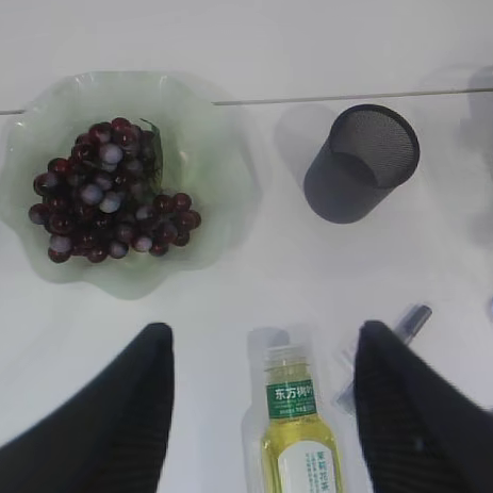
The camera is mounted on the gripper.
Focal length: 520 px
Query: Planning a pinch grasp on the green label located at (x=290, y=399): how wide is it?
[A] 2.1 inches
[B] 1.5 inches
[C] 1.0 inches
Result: [C] 1.0 inches
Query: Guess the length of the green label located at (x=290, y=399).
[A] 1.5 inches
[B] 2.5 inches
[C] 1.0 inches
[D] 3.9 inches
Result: [A] 1.5 inches
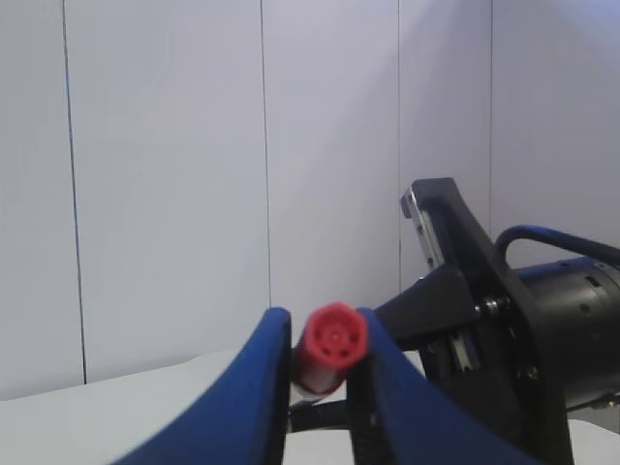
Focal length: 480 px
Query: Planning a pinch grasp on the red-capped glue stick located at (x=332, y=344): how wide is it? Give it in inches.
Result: 0.4 inches.
